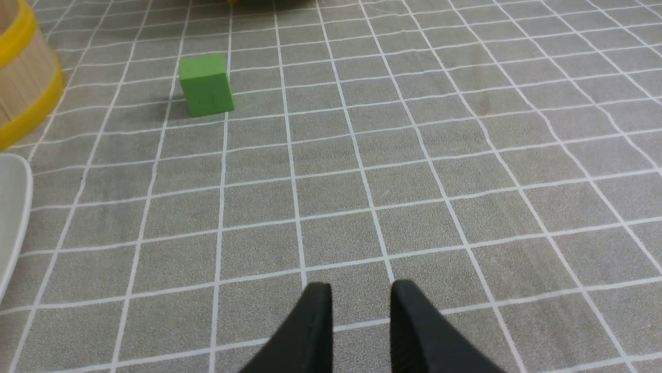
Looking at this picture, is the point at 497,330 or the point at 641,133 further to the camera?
the point at 641,133

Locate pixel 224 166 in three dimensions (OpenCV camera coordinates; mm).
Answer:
(-84, -21, 340)

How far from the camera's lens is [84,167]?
345 mm

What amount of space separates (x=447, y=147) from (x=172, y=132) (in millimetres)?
214

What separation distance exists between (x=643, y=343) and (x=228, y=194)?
0.251 meters

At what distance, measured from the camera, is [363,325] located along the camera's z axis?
0.793ft

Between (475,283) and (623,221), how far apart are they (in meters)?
0.107

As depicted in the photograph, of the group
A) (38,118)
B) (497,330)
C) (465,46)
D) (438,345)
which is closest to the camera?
(438,345)

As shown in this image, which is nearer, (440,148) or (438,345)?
(438,345)

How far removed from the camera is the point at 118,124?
383 millimetres

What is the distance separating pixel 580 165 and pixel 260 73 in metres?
0.278

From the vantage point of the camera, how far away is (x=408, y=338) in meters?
0.093

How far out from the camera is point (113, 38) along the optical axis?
0.500 metres

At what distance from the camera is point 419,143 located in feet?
1.144

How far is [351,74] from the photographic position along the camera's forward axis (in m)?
0.425

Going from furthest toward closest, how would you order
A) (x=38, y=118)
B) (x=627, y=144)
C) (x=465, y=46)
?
(x=465, y=46), (x=38, y=118), (x=627, y=144)

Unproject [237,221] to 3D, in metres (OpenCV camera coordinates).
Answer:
(-0.066, 0.017, 0.299)

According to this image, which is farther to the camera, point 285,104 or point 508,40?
point 508,40

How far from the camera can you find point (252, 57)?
1.499 feet

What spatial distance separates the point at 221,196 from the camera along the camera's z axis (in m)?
0.317

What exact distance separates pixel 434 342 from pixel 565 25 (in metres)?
0.488

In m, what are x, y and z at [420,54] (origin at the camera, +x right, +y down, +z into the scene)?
(0.076, -0.134, 0.447)

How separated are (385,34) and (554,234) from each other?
286mm
